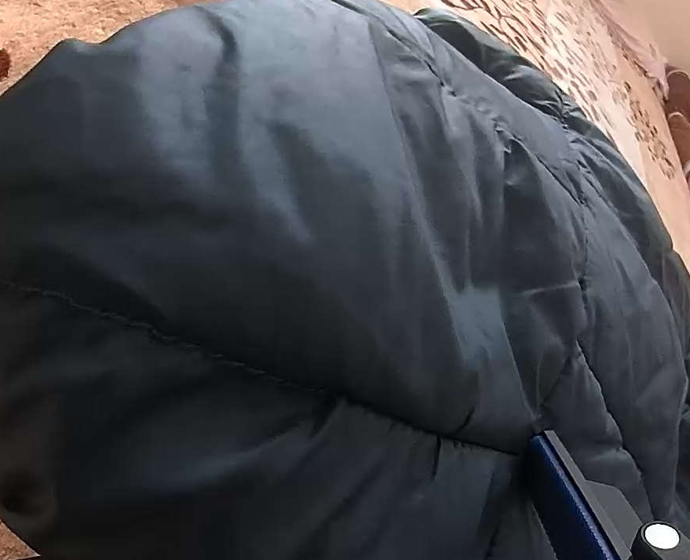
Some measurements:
So how far away from us is the dark blue puffer jacket @ (303, 307) in this picture in cm?
Answer: Looks like 7.5 cm.
how far away is the spot at (216, 292) from the camera in this shot
[cm]
Answer: 6.9 cm or so.
Note to self: check how much farther the spot at (530, 362) is from the camera than the spot at (403, 536). [cm]
Answer: I'd say 2.9 cm.
Distance of the dark blue puffer jacket @ (303, 307) relative to the spot at (34, 402) in cm?
Answer: Best guess: 4.5 cm.
Is the spot at (523, 409) or is the spot at (327, 213) the farther one from the camera?
Answer: Probably the spot at (523, 409).
How far is the spot at (523, 409) away from the spot at (403, 536) in cm?
Answer: Roughly 4.3 cm in a straight line.
Depth estimate for the spot at (34, 402), please. [cm]
Answer: The depth is 5.8 cm.
